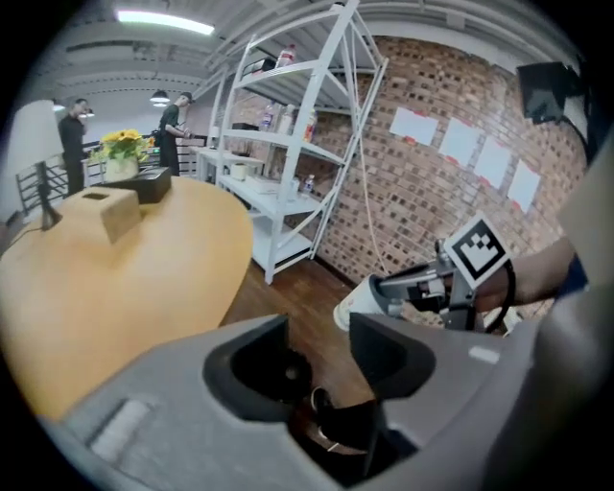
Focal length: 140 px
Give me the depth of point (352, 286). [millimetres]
Approximately 1295 millimetres
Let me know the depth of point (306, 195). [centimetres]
Approximately 108 centimetres
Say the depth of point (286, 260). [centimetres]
Approximately 127 centimetres
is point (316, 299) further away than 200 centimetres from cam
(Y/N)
N
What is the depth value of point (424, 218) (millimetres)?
Approximately 830 millimetres
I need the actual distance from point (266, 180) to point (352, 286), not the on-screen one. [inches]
Approximately 45 inches
